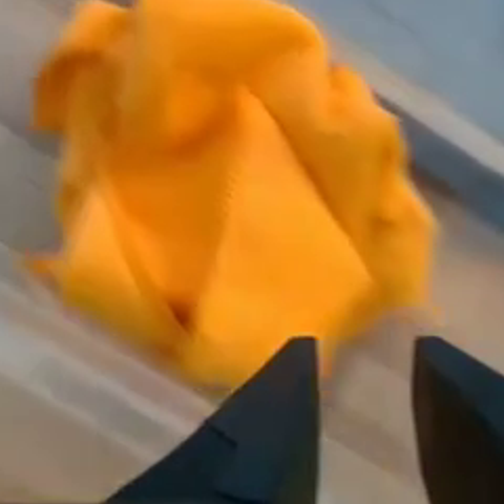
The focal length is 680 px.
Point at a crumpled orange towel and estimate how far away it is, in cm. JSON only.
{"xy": [227, 204], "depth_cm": 24.8}
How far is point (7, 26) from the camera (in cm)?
33.8
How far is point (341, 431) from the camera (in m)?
0.341
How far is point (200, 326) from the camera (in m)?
0.240
